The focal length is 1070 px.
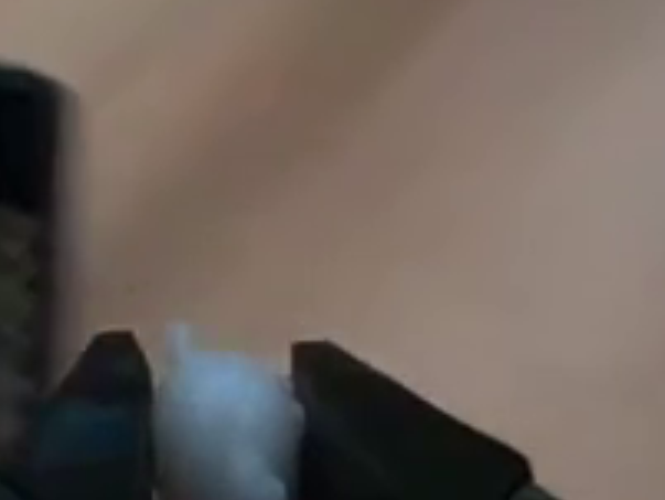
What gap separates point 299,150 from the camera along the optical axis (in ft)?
0.86

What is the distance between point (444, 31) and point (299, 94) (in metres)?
0.06

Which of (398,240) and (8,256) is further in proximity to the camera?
(398,240)

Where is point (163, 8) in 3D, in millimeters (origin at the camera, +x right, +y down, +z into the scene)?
(-43, -61, 265)

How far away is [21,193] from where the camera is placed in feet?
0.56

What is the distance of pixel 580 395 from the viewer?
266mm

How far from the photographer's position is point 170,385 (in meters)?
0.10

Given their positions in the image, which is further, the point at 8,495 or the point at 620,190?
the point at 620,190

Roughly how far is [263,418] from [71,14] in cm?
17.5

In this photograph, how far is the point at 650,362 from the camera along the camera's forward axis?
282 millimetres

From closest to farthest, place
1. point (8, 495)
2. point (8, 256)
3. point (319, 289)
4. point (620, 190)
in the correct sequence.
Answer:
point (8, 495) → point (8, 256) → point (319, 289) → point (620, 190)

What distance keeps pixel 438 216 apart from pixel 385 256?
0.02 meters

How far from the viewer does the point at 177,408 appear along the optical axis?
3.93 inches

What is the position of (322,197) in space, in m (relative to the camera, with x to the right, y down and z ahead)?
(-0.003, -0.013, 0.259)

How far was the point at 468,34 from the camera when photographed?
31.2 centimetres

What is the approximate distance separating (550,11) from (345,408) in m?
0.27

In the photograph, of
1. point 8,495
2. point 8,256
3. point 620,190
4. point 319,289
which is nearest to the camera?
point 8,495

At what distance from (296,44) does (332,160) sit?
0.116 feet

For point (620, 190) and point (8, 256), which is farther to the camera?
point (620, 190)

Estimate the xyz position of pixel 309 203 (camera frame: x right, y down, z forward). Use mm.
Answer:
(-6, -11, 256)

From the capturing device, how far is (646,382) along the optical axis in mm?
278

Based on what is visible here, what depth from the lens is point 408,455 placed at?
8.2cm

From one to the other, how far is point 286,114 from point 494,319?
7.0 centimetres
